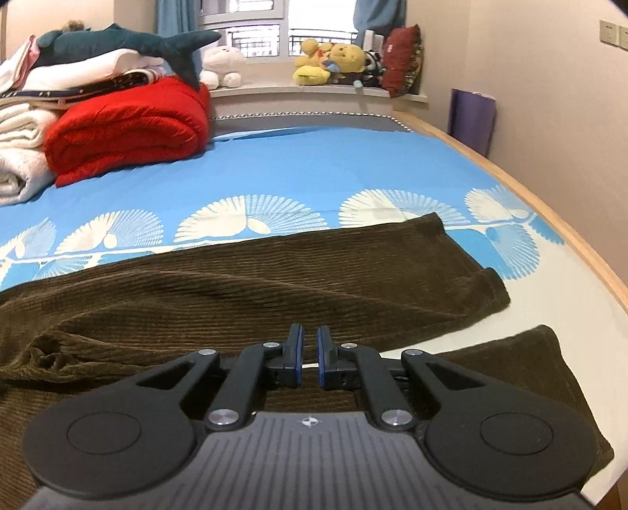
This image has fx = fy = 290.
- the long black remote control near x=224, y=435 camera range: not in view
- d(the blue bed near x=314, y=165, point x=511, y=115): 95.5 centimeters
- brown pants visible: yes
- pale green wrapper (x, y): no pale green wrapper in this image
